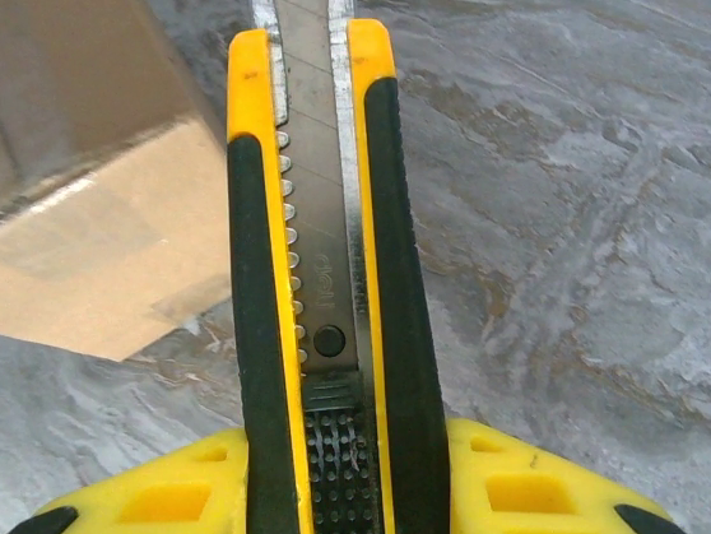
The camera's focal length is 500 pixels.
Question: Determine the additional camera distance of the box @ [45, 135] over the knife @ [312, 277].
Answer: 8.4 centimeters

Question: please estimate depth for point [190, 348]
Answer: 31.5 centimeters

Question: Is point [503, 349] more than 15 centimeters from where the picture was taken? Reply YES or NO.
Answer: YES

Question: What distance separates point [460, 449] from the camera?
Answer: 8.2 centimeters

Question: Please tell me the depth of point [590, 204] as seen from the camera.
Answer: 33.2 centimeters

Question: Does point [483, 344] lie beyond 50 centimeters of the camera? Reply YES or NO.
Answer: NO

